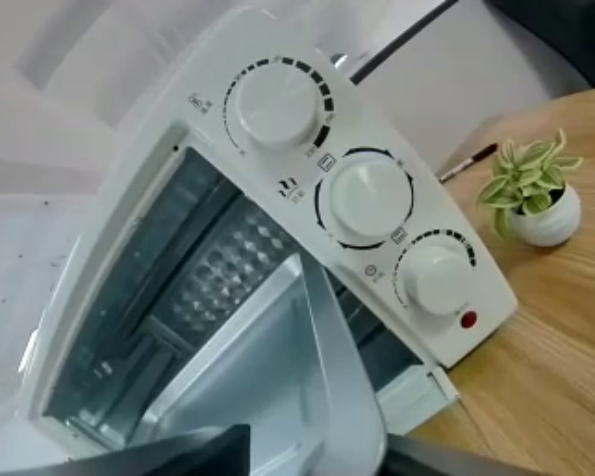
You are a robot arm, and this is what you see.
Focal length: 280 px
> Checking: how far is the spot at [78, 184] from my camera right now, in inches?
69.3 inches
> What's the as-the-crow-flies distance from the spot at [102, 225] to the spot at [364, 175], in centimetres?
14.6 centimetres
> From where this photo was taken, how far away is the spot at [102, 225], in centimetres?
14.6 centimetres
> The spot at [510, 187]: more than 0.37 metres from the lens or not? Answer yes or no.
No
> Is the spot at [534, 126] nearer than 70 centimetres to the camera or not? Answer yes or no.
Yes
